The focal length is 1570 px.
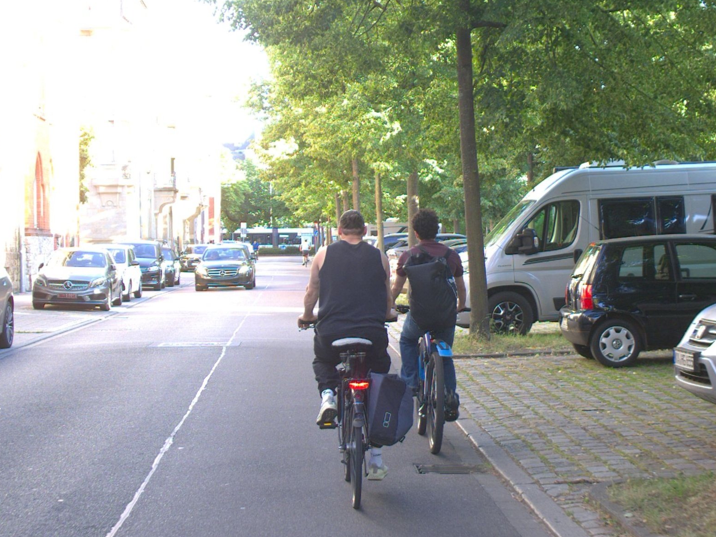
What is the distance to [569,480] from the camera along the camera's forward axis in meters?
10.1

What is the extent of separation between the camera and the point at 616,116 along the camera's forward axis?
19726 mm

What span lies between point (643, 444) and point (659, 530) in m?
3.57

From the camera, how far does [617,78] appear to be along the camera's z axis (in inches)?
773

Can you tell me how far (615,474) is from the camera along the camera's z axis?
33.4ft

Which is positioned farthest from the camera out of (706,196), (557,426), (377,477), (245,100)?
(245,100)

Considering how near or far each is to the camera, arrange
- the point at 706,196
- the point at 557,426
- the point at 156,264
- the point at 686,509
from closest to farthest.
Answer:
the point at 686,509 → the point at 557,426 → the point at 706,196 → the point at 156,264

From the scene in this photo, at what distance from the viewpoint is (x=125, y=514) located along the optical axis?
29.5 feet

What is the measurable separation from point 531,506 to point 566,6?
11.2m

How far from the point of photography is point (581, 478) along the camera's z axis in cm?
1015

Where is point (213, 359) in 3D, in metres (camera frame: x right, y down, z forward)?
(-1.83, 1.14, 19.88)

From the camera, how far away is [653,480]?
9.35 metres

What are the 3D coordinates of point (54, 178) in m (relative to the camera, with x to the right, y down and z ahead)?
(-9.53, -2.81, 49.28)

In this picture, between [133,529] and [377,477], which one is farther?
[377,477]

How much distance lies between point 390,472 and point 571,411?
4.78 m

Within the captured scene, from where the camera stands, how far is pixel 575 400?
14.6 m

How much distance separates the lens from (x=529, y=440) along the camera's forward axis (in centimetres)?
1206

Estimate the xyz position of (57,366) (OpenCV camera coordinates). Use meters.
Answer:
(-3.71, 1.21, 19.40)

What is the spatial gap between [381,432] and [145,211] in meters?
70.0

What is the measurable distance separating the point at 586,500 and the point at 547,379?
708cm

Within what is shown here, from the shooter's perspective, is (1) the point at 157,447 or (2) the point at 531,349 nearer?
(1) the point at 157,447

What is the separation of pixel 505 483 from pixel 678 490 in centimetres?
159

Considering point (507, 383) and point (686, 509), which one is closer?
point (686, 509)
